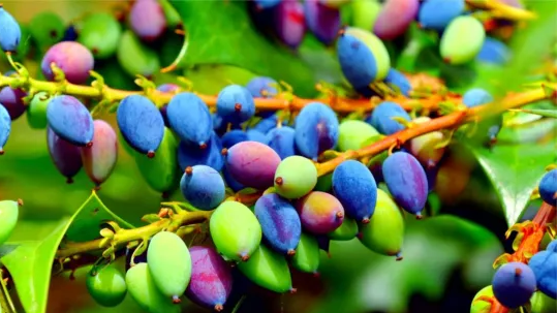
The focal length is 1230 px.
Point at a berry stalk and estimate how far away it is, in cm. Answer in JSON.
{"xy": [209, 99], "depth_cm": 24.3}
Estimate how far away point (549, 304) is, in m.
0.20
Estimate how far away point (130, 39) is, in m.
0.27
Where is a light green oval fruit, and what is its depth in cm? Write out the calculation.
Location: (169, 263)
Edges: (162, 231), (177, 302)
Apparent size = sqrt((177 - 162)**2 + (302 - 231)**2) = 73 px
Physical size ~ 1.2 cm
Distance = focal length * physical size / apparent size = 1230 * 1.2 / 73 = 20.2 cm
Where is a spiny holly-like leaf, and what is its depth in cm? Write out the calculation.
Location: (43, 253)
Edges: (19, 298), (99, 199)
Apparent size = sqrt((99 - 19)**2 + (298 - 199)**2) = 127 px
Physical size ~ 2.2 cm
Distance = focal length * physical size / apparent size = 1230 * 2.2 / 127 = 21.3 cm
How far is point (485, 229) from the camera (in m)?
0.27
